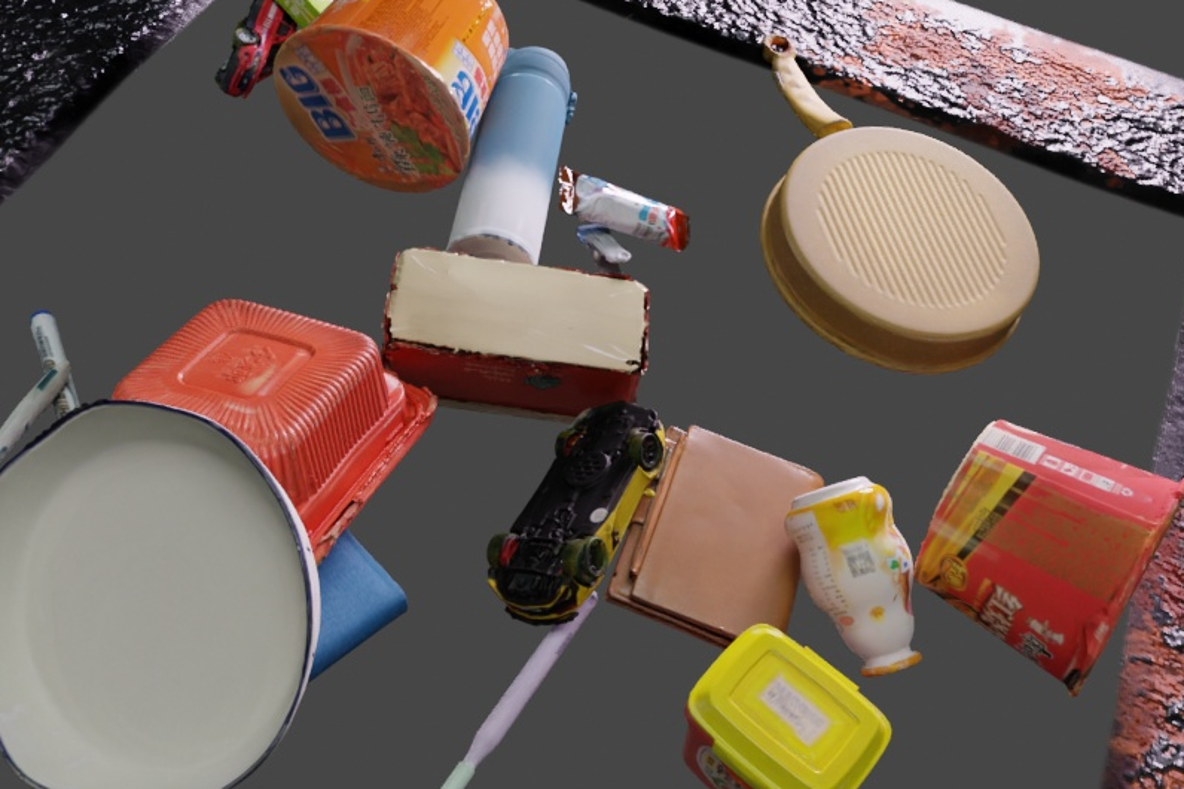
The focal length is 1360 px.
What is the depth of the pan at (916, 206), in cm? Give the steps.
Endpoints: (777, 81), (1038, 251)
Real span ≈ 23.6 cm
Span in pixels = √((1038 − 777)² + (251 − 81)²) = 311 px
Distance from the camera = focal length × real span ÷ span in pixels = 1360 × 23.6 ÷ 311 = 103.2 cm
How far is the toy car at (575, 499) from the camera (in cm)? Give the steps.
Endpoints: (648, 408), (511, 617)
Real span ≈ 14.7 cm
Span in pixels = √((648 − 511)² + (617 − 408)²) = 250 px
Distance from the camera = focal length × real span ÷ span in pixels = 1360 × 14.7 ÷ 250 = 80.0 cm
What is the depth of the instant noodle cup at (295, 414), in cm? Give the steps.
Endpoints: (184, 324), (383, 480)
Real span ≈ 14.6 cm
Span in pixels = √((383 − 184)² + (480 − 324)²) = 253 px
Distance from the camera = focal length × real span ÷ span in pixels = 1360 × 14.6 ÷ 253 = 78.5 cm
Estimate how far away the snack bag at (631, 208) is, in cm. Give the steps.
Endpoints: (559, 190), (689, 233)
Real span ≈ 9.8 cm
Span in pixels = √((689 − 559)² + (233 − 190)²) = 137 px
Distance from the camera = focal length × real span ÷ span in pixels = 1360 × 9.8 ÷ 137 = 97.3 cm
